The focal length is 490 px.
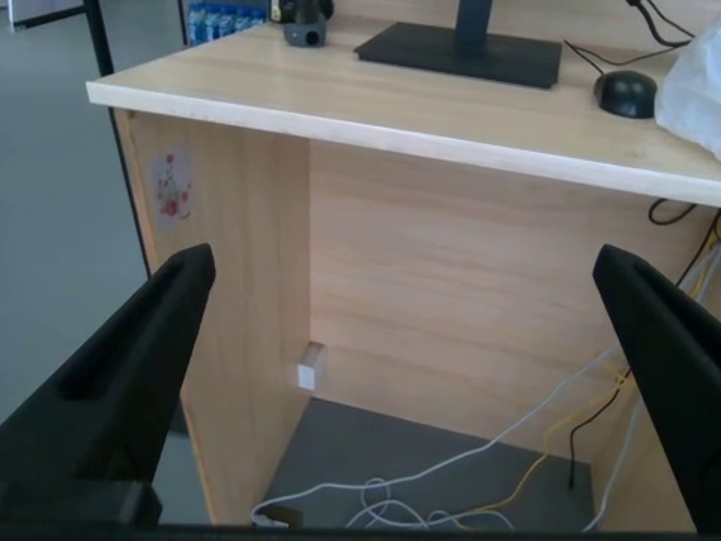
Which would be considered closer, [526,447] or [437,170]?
[437,170]

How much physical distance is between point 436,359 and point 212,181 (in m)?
0.63

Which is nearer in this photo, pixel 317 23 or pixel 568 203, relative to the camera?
pixel 317 23

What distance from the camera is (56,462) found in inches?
2.69

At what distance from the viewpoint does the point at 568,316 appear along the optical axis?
904 millimetres

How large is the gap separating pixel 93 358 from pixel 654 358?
0.11 meters

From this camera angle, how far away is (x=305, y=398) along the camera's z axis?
1185 mm

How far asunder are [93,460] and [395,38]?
59.3 centimetres

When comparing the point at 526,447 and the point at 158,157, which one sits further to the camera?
the point at 526,447

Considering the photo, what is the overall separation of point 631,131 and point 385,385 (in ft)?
2.78

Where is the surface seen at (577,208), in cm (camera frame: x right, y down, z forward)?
(34.8, -10.0, 78.5)

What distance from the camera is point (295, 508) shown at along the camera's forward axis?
103.2cm

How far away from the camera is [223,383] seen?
30.29 inches

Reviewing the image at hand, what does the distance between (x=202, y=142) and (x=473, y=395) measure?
0.80m

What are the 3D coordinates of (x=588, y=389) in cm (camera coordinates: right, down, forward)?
(46.2, 24.5, 98.5)

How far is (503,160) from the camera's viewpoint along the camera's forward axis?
37.1 centimetres

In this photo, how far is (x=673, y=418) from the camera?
3.79 inches

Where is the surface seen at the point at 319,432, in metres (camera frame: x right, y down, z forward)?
(-0.100, 0.383, 1.151)

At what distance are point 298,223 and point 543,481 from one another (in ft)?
2.54

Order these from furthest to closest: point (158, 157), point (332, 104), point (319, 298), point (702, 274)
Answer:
point (319, 298) > point (702, 274) > point (158, 157) > point (332, 104)

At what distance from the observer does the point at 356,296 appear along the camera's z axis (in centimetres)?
101.0

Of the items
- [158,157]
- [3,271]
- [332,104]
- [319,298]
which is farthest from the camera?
[3,271]

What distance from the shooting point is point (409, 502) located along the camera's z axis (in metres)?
1.03
